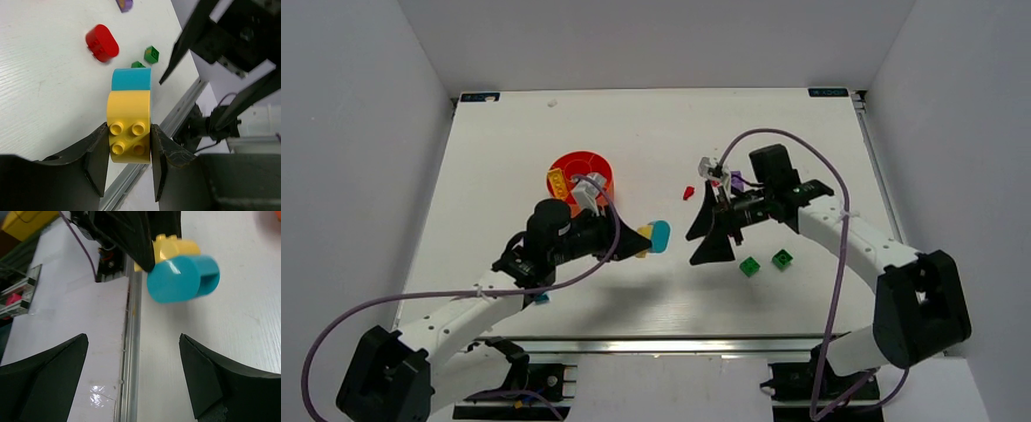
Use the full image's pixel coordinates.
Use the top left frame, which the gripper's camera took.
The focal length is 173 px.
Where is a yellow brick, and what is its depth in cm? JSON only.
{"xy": [129, 132], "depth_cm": 13.3}
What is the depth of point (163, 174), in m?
0.073
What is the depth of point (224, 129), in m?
0.437
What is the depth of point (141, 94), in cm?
13.5
